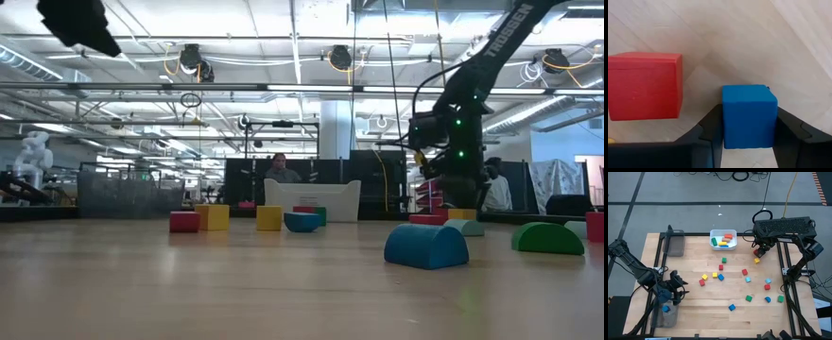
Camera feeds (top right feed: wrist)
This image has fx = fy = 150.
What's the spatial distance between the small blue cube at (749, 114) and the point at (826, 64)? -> 77 millimetres
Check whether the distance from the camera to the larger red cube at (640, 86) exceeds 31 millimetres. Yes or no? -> yes
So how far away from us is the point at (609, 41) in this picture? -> 86 millimetres
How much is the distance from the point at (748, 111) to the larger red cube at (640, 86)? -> 53 millimetres
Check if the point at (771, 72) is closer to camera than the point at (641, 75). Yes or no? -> no
